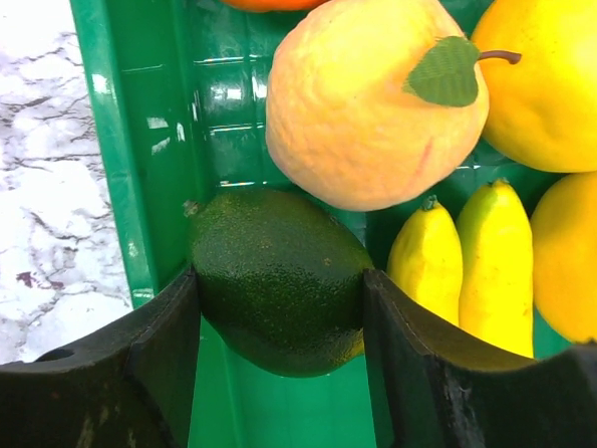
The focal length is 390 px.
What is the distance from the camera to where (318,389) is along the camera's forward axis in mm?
221

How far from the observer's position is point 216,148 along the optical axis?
19.0 cm

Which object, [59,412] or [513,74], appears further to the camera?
[513,74]

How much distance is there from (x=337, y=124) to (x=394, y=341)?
6.2 centimetres

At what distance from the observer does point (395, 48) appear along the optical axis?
106 millimetres

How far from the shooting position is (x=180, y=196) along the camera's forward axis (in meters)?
0.17

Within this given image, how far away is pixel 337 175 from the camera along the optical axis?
0.411ft

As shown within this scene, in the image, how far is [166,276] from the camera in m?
0.15

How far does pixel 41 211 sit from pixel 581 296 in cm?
25.2

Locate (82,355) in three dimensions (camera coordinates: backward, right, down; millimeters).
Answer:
(-74, -40, 25)

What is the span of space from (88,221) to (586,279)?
0.745 ft

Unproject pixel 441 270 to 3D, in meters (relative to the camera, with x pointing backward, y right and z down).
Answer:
(-0.155, 0.057, 0.019)

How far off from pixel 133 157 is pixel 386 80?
0.278ft

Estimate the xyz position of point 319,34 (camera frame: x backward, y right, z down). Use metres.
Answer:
(-0.116, 0.006, -0.056)

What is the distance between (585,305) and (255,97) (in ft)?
0.54

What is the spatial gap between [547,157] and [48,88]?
0.712 ft

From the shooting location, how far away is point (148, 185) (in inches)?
5.55

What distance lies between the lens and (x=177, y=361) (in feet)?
0.33

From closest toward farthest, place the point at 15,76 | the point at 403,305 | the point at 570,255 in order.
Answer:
1. the point at 403,305
2. the point at 570,255
3. the point at 15,76

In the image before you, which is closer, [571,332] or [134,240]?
[134,240]

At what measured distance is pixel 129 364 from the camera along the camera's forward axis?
0.07 metres

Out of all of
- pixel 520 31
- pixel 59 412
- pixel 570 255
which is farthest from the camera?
pixel 570 255
